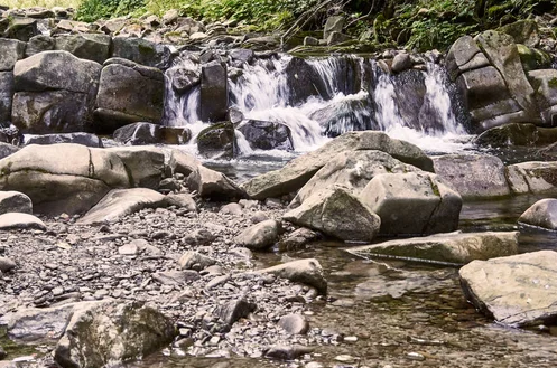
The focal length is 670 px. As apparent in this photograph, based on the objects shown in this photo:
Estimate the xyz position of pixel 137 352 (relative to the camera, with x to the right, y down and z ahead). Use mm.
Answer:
(-609, 731, 2902)

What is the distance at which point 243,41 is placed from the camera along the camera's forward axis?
51.3ft

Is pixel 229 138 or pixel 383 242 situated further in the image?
pixel 229 138

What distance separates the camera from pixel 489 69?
12.0 meters

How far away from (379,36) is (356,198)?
11.7m

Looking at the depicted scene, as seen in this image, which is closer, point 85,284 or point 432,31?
point 85,284

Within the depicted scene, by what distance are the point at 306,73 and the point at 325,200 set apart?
7.94 metres

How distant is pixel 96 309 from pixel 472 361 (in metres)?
1.63

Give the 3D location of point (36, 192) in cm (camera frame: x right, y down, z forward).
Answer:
(-204, 8, 568)

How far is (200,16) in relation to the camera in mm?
20941

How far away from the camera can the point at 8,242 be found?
4.57m

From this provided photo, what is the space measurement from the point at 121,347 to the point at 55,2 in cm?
2551

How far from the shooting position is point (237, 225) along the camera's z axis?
214 inches

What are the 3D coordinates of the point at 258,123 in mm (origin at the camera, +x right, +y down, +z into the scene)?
(-323, -970, 10703)

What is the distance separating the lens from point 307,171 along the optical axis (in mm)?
6343

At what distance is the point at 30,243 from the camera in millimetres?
4620

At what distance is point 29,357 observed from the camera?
2901mm

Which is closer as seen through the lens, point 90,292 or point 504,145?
point 90,292

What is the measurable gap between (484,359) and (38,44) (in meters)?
10.8

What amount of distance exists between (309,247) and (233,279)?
1.13m

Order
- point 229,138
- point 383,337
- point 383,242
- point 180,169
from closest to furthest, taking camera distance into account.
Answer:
point 383,337 < point 383,242 < point 180,169 < point 229,138

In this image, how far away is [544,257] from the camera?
12.0 ft

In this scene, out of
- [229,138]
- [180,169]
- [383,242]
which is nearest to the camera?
[383,242]
